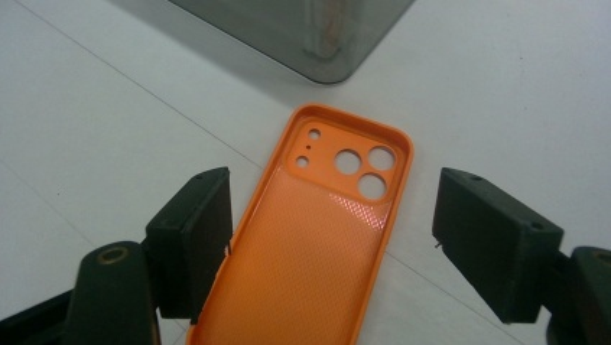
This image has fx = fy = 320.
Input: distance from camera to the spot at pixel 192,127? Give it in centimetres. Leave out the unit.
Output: 21
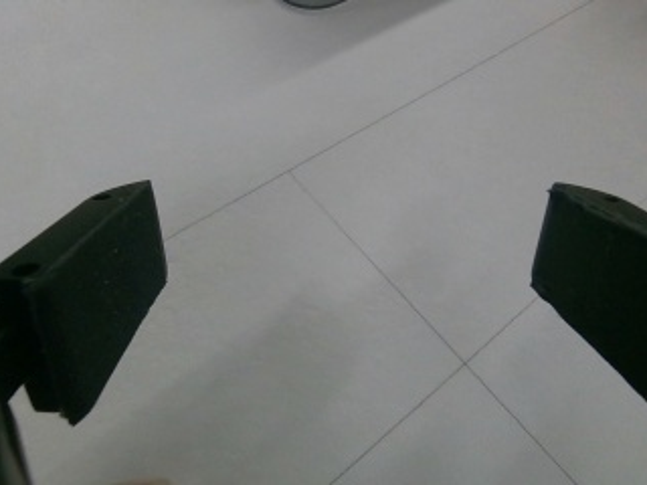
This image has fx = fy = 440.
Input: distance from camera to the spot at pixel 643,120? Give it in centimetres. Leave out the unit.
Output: 20
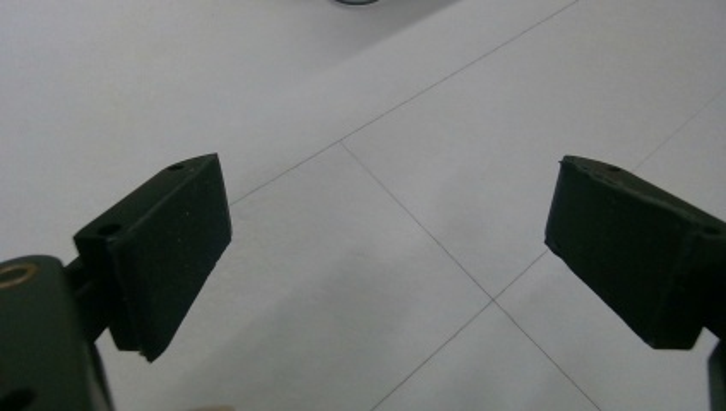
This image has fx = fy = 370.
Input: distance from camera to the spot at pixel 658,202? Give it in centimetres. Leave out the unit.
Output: 7
